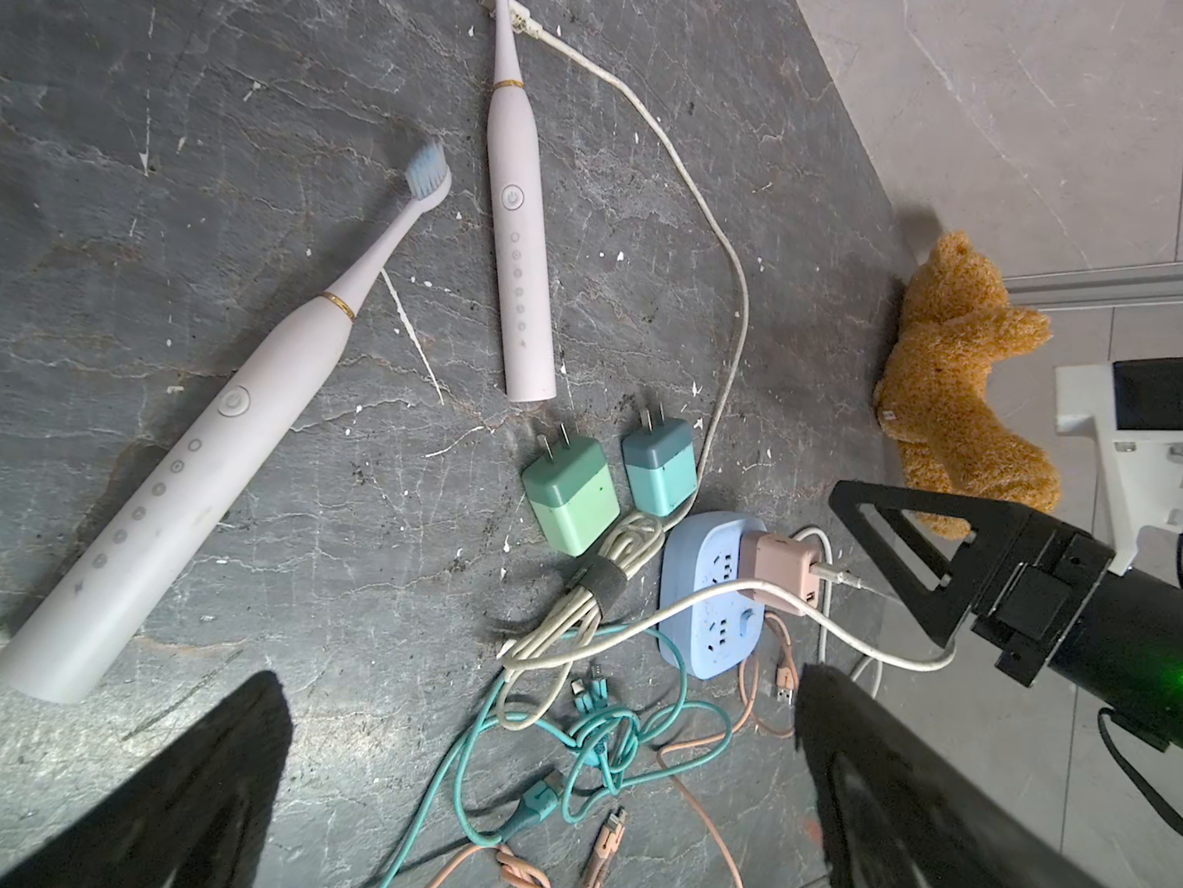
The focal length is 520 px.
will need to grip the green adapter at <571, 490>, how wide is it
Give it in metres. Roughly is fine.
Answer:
About 0.04 m.
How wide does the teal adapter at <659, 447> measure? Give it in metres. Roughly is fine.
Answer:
My estimate is 0.04 m.
